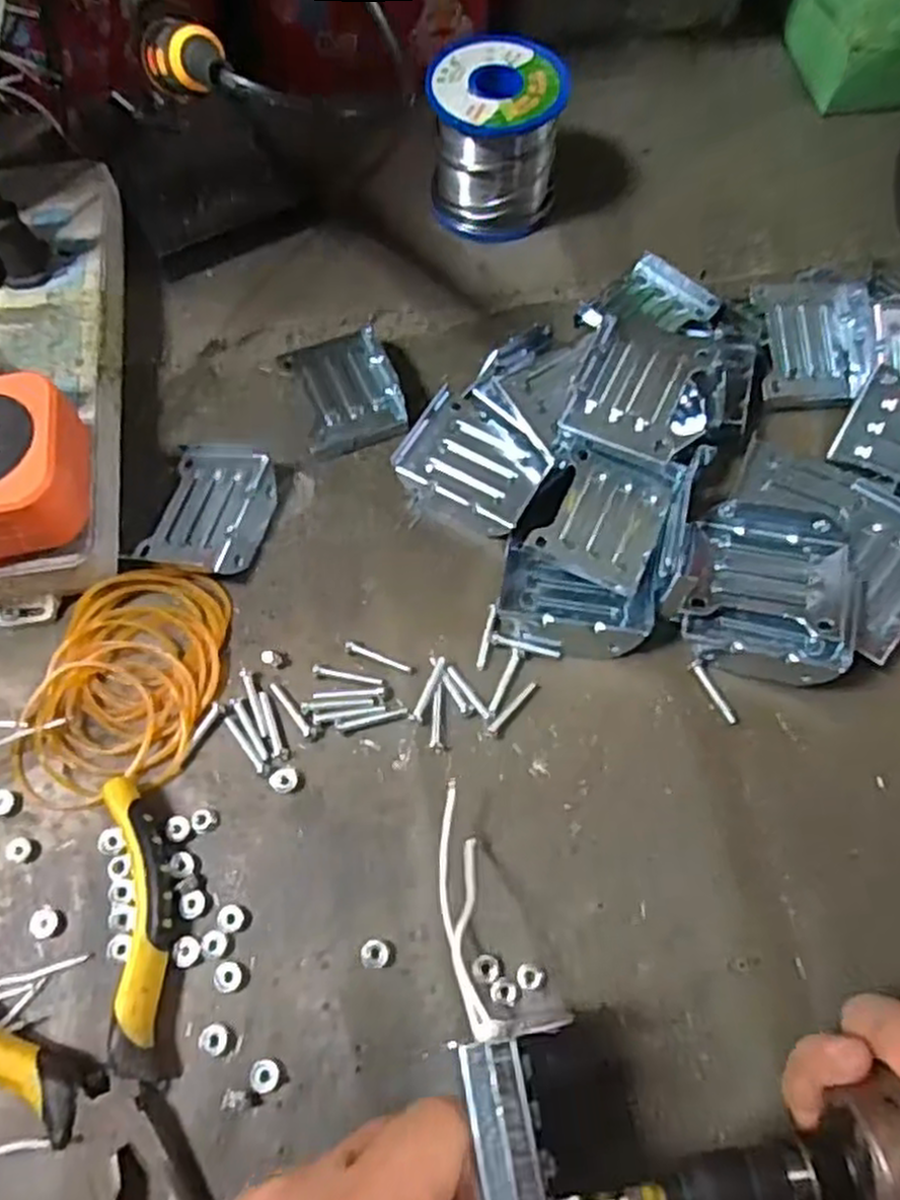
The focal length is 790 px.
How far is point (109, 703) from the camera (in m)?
0.300
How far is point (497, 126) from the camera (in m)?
0.365
